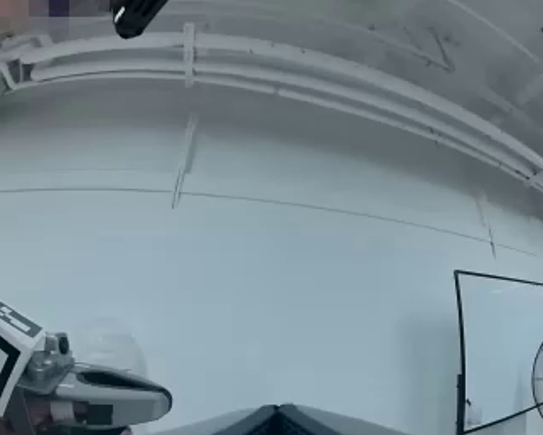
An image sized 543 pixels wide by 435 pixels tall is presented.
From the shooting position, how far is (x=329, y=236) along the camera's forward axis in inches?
59.56

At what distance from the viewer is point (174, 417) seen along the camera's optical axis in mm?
936

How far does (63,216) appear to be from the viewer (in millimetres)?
1347

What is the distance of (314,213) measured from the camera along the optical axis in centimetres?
157.7

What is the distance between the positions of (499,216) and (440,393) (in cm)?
176.9

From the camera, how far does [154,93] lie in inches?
75.34

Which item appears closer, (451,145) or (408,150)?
(451,145)

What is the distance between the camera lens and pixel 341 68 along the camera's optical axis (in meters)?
1.378

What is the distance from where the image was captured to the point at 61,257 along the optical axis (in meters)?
1.232

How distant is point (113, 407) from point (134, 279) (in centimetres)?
124.7

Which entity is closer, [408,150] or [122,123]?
[122,123]

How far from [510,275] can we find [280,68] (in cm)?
235.5

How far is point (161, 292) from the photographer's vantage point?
122.3cm

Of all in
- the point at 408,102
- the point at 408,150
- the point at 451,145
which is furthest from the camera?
the point at 408,150

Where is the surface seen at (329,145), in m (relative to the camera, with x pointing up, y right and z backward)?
(0.535, 0.418, -1.887)

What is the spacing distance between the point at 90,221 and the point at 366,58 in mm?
2262

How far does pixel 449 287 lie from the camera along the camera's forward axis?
1485 mm

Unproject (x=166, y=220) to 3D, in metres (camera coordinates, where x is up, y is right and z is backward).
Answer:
(0.001, -0.596, -1.419)

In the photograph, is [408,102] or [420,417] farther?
[408,102]

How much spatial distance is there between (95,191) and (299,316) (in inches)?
56.40

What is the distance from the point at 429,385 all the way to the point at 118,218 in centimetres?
210.7

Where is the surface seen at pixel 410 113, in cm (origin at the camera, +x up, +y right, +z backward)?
(70.9, 87.7, -154.5)

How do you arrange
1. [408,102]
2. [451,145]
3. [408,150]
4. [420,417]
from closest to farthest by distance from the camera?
1. [420,417]
2. [408,102]
3. [451,145]
4. [408,150]
